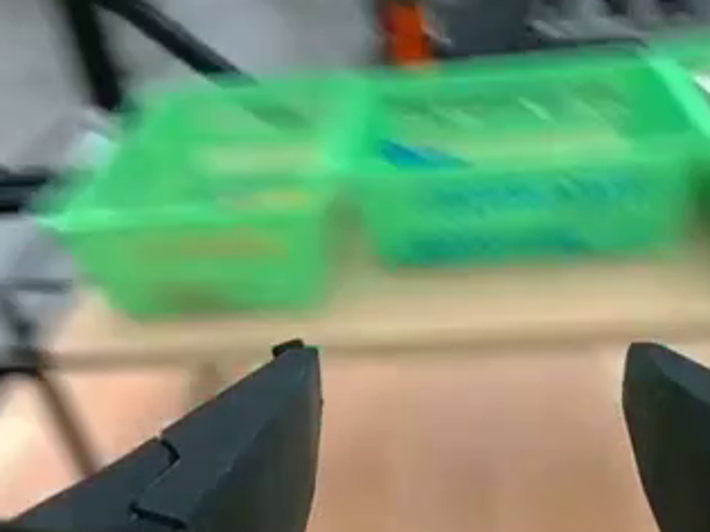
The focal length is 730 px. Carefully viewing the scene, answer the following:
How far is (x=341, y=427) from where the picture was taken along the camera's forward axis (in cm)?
45.9

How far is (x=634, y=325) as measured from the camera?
0.28 metres

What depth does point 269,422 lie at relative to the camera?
0.08 metres

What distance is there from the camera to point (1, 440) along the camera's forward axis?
495mm

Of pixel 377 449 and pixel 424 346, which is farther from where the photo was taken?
pixel 377 449

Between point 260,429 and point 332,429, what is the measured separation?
1.283ft

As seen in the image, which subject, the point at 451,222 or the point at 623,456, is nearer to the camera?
the point at 451,222

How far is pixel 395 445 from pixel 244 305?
6.72 inches

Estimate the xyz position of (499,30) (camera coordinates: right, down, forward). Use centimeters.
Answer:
(12.4, -20.1, 60.8)

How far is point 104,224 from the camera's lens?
0.29 m

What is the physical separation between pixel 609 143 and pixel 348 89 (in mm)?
141

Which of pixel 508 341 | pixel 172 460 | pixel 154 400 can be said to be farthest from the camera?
pixel 154 400

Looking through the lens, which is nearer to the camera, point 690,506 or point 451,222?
point 690,506

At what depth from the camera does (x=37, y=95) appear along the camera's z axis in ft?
11.31

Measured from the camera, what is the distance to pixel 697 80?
1.116ft

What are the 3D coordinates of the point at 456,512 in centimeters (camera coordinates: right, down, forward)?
(5.5, 13.3, 39.1)

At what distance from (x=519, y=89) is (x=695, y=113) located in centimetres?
9.9

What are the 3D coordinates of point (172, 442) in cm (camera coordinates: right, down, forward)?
(-1.8, 1.8, 7.4)

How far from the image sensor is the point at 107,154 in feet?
1.12

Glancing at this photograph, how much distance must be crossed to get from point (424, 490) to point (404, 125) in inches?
7.95

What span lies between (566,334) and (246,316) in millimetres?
133

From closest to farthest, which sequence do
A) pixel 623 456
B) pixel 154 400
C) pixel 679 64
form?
pixel 679 64, pixel 623 456, pixel 154 400

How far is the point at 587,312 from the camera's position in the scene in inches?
11.14
